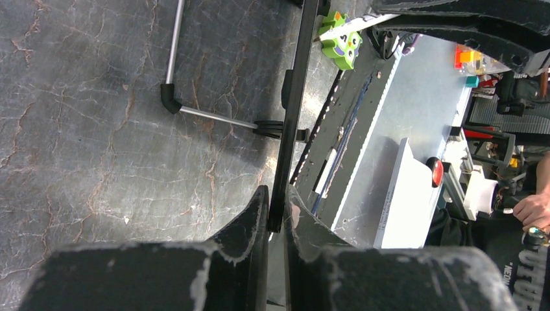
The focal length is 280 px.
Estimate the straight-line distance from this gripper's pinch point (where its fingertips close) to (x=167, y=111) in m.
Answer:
0.141

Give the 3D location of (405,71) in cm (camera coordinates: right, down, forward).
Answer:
(24.4, -16.5, 54.0)

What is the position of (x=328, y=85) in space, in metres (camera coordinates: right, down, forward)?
(0.067, -0.097, 0.383)

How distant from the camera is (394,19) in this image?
23.1 cm

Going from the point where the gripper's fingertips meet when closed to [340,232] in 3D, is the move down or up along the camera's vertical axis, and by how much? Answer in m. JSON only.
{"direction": "down", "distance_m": 0.105}

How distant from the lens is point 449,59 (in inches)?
27.61

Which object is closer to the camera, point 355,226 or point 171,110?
point 171,110

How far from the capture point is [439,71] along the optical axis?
665 millimetres

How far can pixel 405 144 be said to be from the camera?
0.524 meters

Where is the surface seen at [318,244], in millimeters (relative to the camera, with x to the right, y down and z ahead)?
(10, 24, 75)

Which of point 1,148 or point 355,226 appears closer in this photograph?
point 1,148

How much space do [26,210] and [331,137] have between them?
333 mm

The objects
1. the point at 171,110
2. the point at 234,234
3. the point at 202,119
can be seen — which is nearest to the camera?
the point at 234,234

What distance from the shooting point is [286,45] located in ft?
1.048

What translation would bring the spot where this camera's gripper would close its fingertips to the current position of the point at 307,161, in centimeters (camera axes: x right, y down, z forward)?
(3.9, -1.3, 22.5)

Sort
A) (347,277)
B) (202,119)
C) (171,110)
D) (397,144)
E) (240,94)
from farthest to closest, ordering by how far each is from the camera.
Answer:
(397,144), (240,94), (202,119), (171,110), (347,277)

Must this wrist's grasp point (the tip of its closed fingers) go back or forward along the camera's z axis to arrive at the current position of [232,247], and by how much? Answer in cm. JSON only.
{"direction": "back", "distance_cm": 7.7}

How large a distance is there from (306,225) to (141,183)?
0.187 meters

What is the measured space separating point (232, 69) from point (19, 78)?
0.159 m

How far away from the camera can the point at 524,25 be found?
18.1 centimetres

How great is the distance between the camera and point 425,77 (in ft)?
1.994

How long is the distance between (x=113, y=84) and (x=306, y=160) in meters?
0.237

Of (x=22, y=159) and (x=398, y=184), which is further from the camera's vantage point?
(x=398, y=184)

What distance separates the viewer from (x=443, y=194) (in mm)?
835

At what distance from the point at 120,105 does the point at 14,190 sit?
85 millimetres

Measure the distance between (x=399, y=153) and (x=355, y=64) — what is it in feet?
0.655

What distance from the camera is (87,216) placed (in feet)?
0.682
